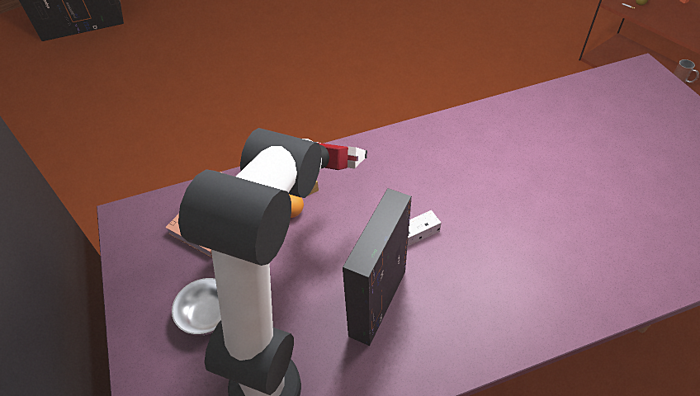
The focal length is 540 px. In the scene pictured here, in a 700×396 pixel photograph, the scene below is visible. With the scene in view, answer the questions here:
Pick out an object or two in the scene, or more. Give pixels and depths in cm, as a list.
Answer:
- box (376,266): 94.0 cm
- bowl (197,308): 119.1 cm

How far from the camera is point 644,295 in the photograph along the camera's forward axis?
1177mm

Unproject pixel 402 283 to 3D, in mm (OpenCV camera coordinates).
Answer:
(118, 193, 1217)

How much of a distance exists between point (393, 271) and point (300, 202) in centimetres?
33.2

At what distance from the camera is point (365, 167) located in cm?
144.4

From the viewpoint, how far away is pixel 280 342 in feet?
2.936

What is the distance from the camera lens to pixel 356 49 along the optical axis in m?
2.810

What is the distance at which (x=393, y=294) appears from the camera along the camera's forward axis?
1.186 m

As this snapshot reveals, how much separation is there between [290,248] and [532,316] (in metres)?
0.564

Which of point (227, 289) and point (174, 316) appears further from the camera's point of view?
point (174, 316)

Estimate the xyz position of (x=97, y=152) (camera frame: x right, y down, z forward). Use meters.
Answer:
(-1.117, -0.203, 2.393)

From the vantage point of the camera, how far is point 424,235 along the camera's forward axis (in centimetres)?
128.2

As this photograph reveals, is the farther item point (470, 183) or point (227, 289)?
point (470, 183)

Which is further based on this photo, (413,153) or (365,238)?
(413,153)

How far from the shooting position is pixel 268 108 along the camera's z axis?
253.9cm

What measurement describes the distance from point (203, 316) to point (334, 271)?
30.6 cm

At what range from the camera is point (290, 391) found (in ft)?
3.399

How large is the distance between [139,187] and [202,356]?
1.319 m
